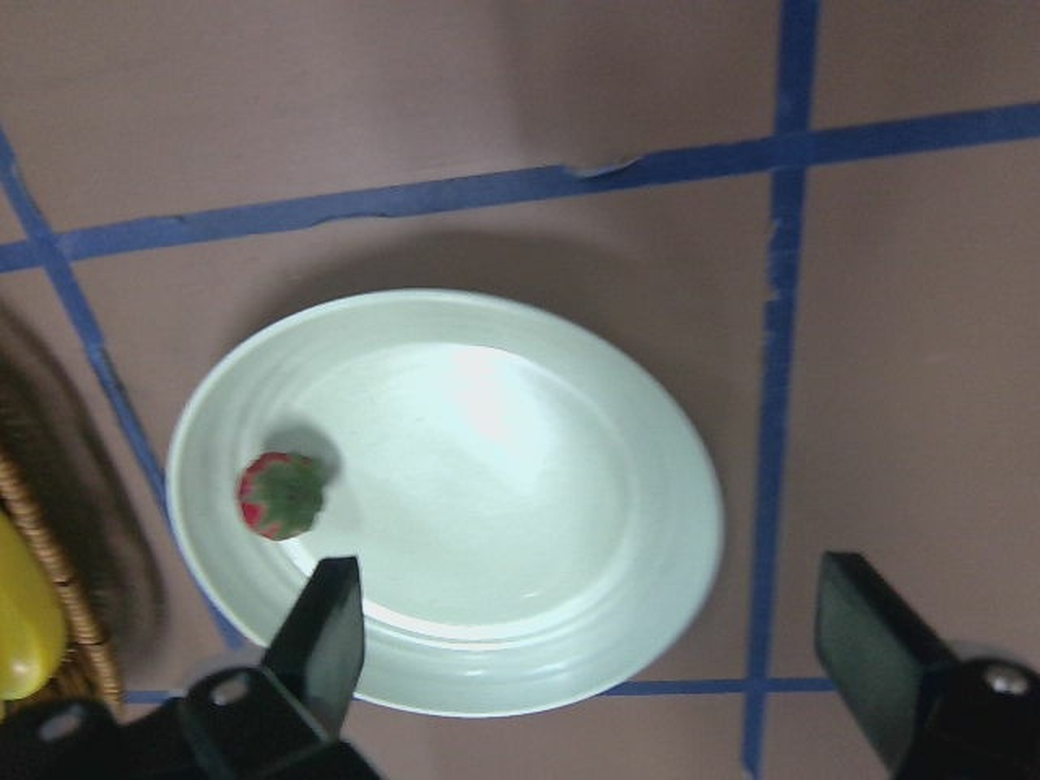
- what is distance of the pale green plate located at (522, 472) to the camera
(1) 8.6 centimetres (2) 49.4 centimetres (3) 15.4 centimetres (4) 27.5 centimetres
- (4) 27.5 centimetres
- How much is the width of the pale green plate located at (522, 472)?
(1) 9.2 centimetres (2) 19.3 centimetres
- (2) 19.3 centimetres
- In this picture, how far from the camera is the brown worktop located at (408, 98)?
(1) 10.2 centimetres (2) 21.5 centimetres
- (2) 21.5 centimetres
